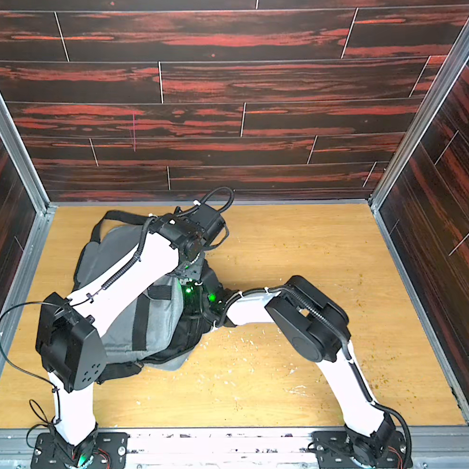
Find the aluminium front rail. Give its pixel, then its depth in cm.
(223, 459), 73.9 cm
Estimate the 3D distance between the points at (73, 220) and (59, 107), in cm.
37.7
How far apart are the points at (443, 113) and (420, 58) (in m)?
0.165
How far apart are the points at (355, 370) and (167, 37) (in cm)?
80.9
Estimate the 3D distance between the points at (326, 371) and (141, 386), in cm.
45.7
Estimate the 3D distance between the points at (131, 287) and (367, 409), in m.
0.487
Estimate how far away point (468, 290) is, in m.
0.840
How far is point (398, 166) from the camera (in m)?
1.110
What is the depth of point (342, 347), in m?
0.601
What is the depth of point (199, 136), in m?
1.025
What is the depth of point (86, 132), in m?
1.016
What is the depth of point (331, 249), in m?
1.100
